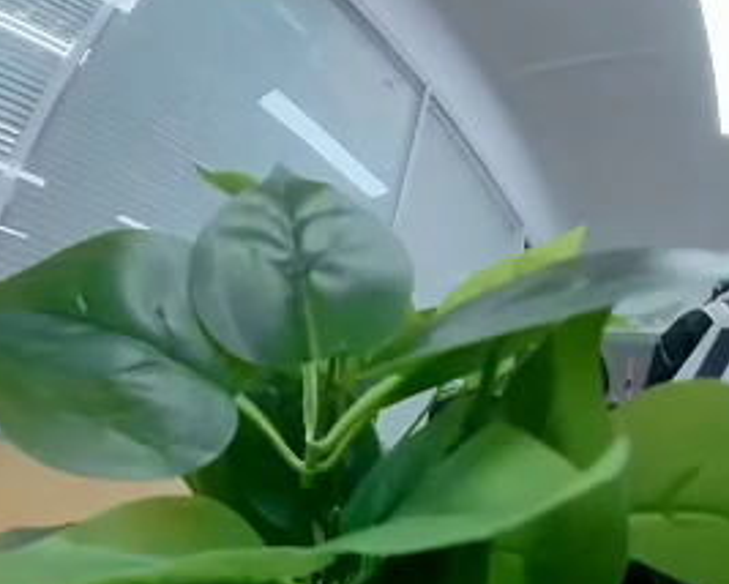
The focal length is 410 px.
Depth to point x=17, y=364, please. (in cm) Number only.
9.3
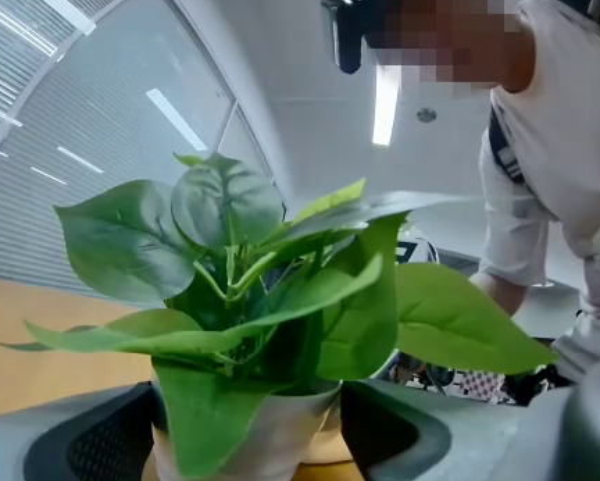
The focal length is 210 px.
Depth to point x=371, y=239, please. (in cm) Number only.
9.4
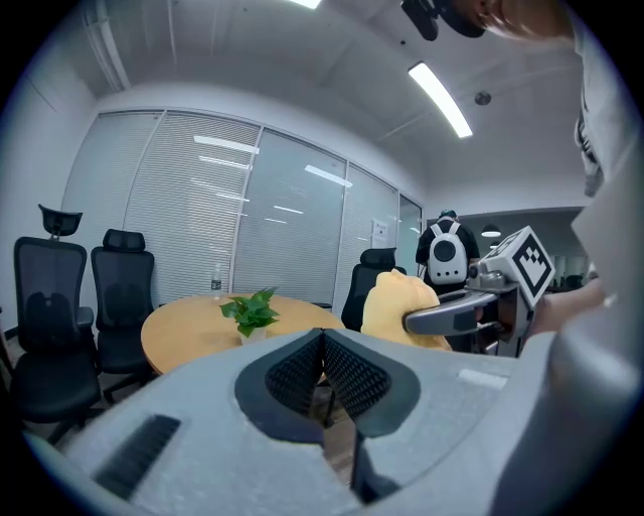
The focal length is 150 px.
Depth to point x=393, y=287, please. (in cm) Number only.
19.0
